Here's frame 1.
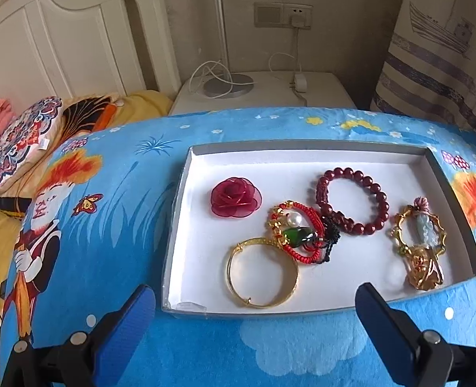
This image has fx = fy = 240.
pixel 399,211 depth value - 0.21 m
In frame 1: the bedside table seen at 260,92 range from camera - 0.65 m
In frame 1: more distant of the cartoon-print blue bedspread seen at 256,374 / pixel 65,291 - pixel 65,291
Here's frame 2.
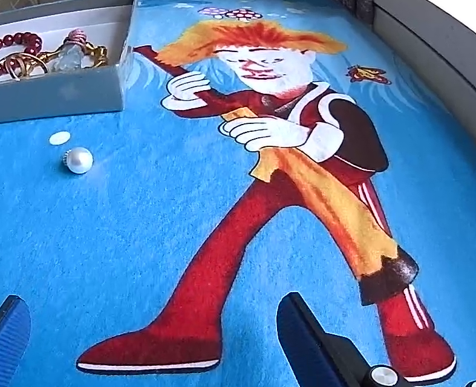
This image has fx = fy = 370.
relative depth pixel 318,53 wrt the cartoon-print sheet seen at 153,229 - 0.14 m
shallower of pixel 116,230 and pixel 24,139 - pixel 116,230
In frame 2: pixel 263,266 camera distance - 0.15 m
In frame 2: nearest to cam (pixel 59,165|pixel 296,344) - pixel 296,344
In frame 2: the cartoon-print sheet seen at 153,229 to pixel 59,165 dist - 0.07 m
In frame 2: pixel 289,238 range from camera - 0.16 m
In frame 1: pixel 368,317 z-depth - 0.08 m
